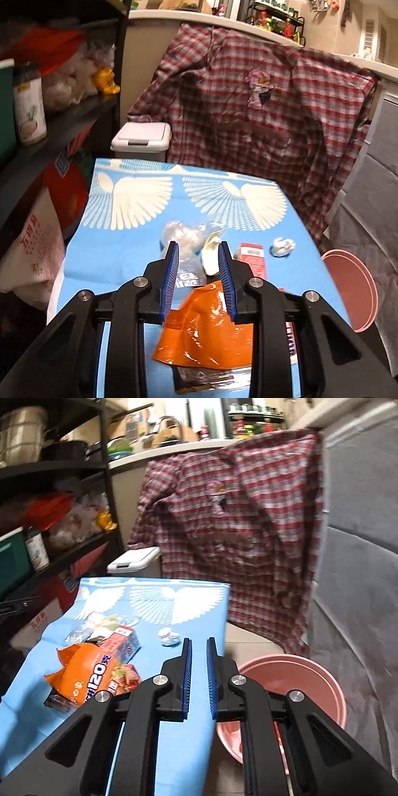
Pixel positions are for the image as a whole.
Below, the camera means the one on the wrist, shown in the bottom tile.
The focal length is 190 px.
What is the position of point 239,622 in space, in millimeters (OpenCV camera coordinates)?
(186, 116, 840)

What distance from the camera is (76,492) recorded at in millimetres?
729

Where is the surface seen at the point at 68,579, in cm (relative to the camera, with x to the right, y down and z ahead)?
(-53.5, -7.3, 63.1)

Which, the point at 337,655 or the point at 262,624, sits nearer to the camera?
the point at 337,655

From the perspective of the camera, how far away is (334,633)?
12.75 inches

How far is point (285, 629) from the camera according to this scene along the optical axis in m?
0.672

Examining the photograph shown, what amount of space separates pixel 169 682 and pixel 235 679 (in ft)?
0.095

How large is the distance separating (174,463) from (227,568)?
532 millimetres

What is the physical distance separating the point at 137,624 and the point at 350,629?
46.3 cm

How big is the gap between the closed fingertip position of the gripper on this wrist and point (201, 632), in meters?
0.255

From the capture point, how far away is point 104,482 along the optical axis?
29.02 inches

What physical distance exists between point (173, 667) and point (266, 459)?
0.580 metres

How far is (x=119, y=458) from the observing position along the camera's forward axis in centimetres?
95.0

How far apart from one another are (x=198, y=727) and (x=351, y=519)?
0.431m

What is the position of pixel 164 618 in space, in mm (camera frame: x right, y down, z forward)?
(-82, 50, 443)

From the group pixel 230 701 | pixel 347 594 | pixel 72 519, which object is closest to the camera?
pixel 230 701

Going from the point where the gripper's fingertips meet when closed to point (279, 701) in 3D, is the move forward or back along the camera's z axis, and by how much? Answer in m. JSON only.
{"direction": "back", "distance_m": 0.064}

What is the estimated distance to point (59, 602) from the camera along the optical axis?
1.909 feet

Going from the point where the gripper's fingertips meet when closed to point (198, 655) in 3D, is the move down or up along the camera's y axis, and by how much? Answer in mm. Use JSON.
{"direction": "down", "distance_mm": 67}

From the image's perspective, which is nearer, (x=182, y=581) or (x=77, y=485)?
(x=182, y=581)

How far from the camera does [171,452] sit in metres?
0.647

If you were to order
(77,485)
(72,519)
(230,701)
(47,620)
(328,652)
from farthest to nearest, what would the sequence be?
(77,485) → (72,519) → (47,620) → (328,652) → (230,701)

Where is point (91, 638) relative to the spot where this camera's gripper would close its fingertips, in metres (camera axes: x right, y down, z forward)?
(-0.215, 0.044, 0.197)

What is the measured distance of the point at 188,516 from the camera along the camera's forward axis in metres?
0.744

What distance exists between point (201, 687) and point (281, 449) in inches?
23.99

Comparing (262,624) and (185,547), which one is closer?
(262,624)

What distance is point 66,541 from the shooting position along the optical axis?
0.609m
